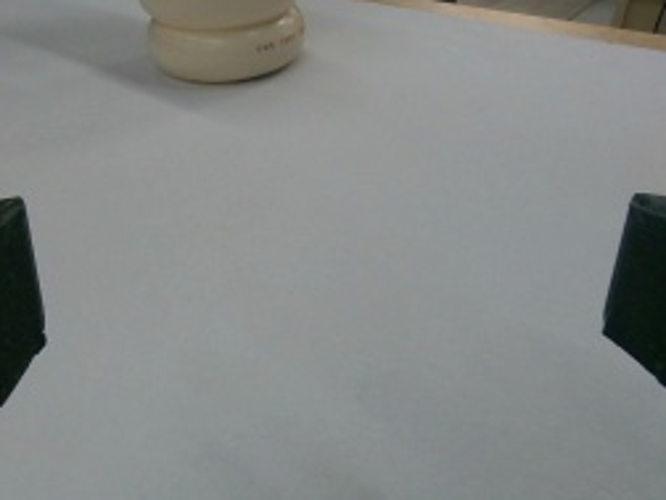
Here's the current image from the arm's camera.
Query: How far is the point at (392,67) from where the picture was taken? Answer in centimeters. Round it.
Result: It's 37 cm away.
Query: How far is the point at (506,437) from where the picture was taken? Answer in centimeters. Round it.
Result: It's 16 cm away.
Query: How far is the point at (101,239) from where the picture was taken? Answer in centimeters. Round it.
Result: It's 22 cm away.
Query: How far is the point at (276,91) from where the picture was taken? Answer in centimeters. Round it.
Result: It's 34 cm away.
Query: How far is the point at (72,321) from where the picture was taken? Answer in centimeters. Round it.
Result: It's 19 cm away.
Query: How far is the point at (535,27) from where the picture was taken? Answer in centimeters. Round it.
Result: It's 48 cm away.
